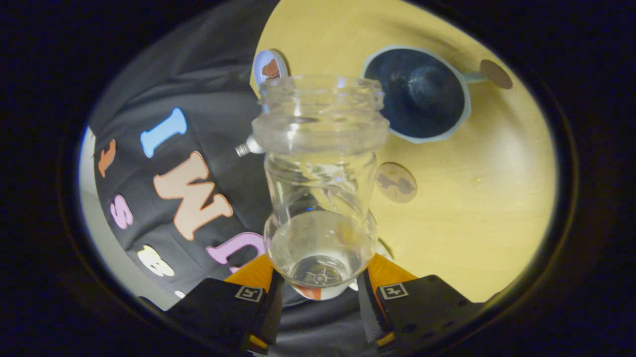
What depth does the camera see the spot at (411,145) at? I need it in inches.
around 8.2 inches
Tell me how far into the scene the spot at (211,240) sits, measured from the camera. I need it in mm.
around 566 millimeters
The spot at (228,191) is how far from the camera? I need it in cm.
around 60.8 centimeters
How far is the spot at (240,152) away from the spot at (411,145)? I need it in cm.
around 32.9 centimeters
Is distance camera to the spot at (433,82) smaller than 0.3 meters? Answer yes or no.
yes
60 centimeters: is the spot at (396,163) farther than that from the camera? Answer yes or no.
no
